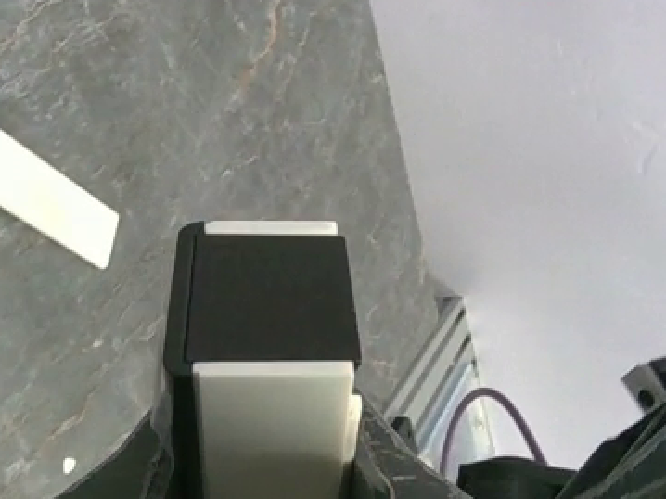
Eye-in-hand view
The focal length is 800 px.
**Measure point (381, 349) to point (2, 414), straight line. In mm, please. A rough figure will do. Write numbers in words.**
Three hundred seventy-six millimetres

**How far away does point (609, 51) sit from the point where this was shot (mm)? A rough figure will do. Write numbers in words.**
Six hundred ninety-three millimetres

**Tell me if point (23, 422) is farther away than point (498, 256). (Y/N)**
N

**does point (464, 429) sit closer to the lens than point (225, 138) does
(Y/N)**
N

